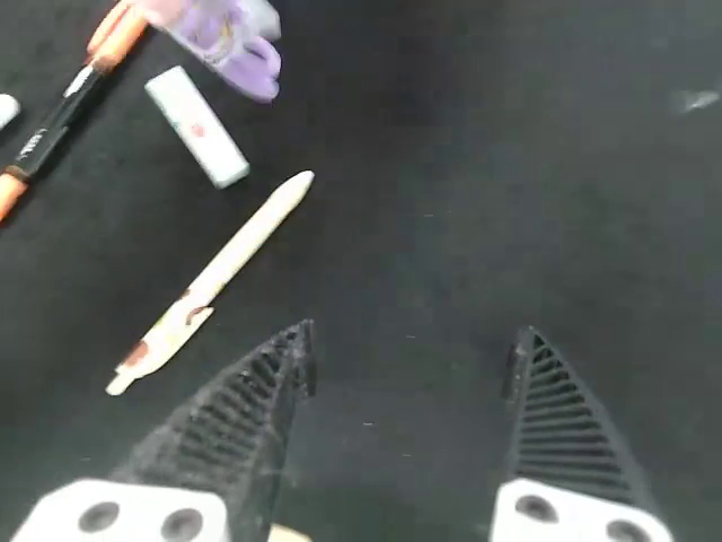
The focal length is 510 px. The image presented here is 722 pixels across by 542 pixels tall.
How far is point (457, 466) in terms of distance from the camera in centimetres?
26.9

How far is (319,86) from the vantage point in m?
0.280

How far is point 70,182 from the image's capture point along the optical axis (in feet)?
0.826

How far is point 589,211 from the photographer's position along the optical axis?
1.000ft

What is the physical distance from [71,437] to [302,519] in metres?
0.116

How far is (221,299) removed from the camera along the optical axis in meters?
0.257

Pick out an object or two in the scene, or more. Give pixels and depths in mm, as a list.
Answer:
- matte black bench (542, 169): 303 mm
- small white eraser (194, 140): 256 mm
- slim cream pen (216, 277): 255 mm

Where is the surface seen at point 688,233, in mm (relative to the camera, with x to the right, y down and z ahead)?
(197, -24, 316)

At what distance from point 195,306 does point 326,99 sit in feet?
0.429

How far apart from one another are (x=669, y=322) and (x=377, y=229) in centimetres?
18.4

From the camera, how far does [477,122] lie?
0.298 metres

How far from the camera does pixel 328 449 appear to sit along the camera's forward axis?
258 millimetres

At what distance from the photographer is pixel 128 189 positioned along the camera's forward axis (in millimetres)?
256

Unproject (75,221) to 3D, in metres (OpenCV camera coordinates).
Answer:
(-0.144, -0.024, 0.250)

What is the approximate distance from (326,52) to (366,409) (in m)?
0.195
